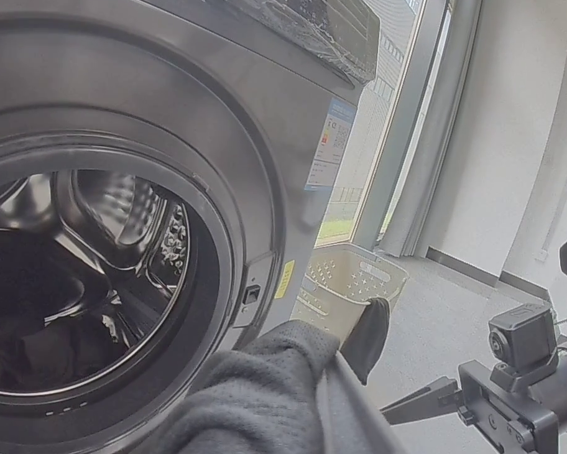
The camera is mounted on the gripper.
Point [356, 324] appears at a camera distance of 26.4 inches.
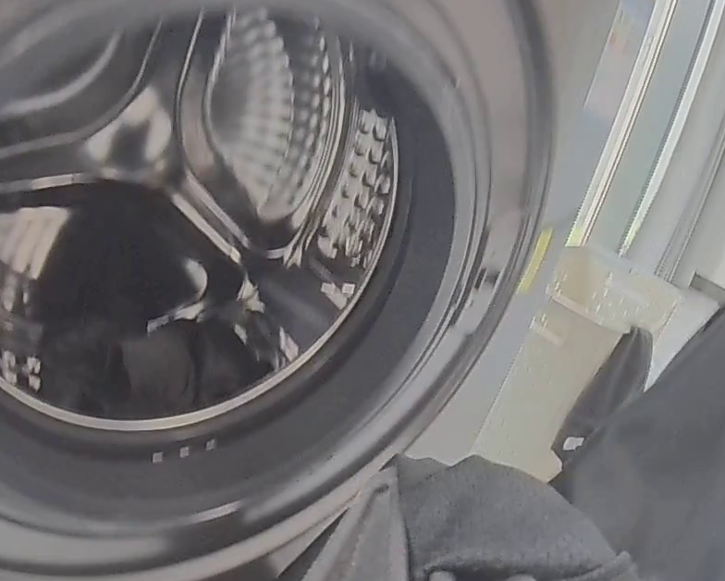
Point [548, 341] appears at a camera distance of 25.1 inches.
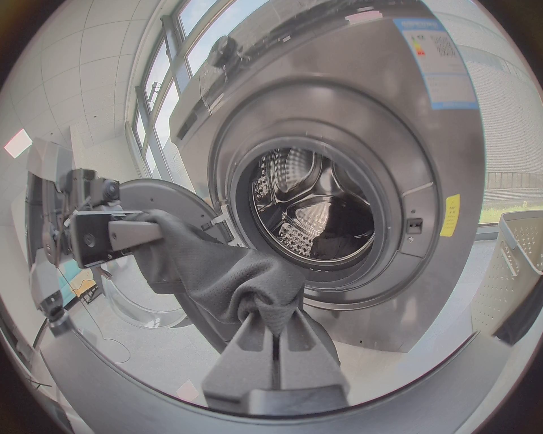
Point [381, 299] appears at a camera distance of 8.6 inches.
